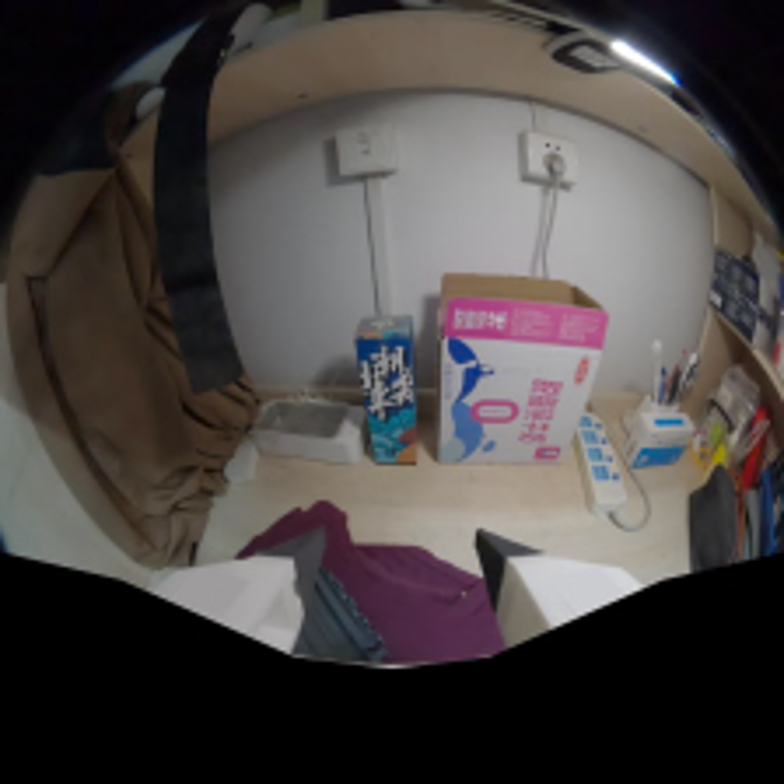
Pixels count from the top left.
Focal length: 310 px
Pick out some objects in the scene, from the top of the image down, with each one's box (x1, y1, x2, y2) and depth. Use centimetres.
- white wall socket: [336, 126, 399, 175]; 35.4 cm
- blue carton: [357, 315, 416, 466]; 37.4 cm
- white power strip: [578, 413, 626, 518]; 38.1 cm
- purple cloth: [238, 500, 504, 662]; 30.1 cm

